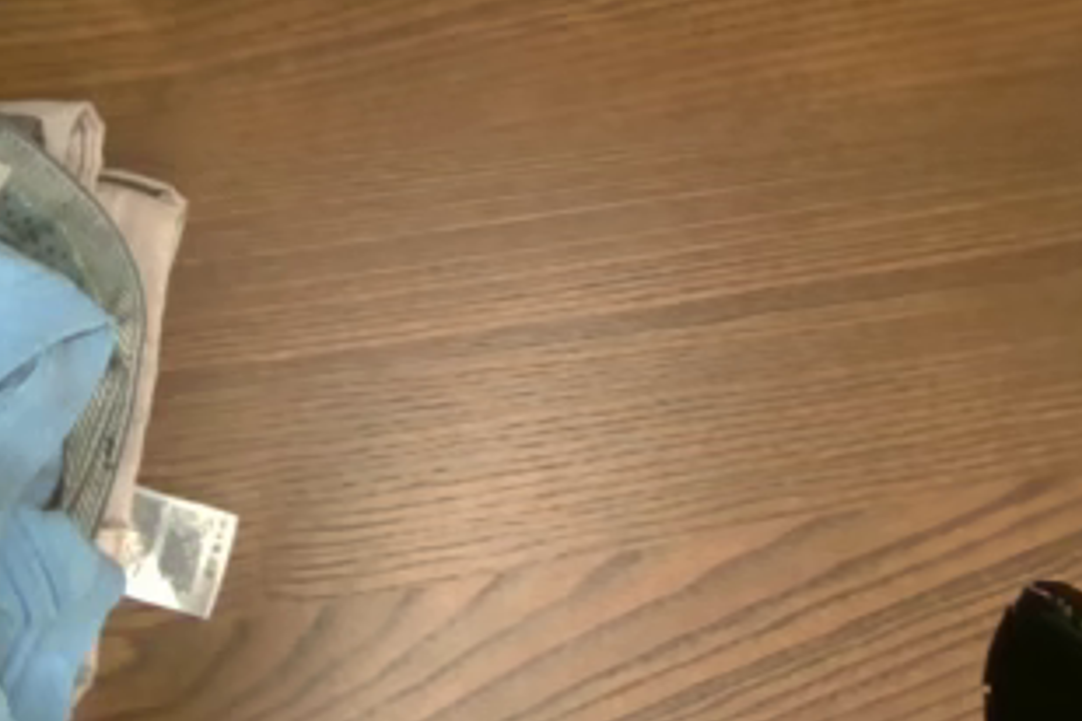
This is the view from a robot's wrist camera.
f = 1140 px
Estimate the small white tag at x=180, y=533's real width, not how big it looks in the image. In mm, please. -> ~38 mm
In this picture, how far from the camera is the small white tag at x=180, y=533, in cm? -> ~39.9 cm
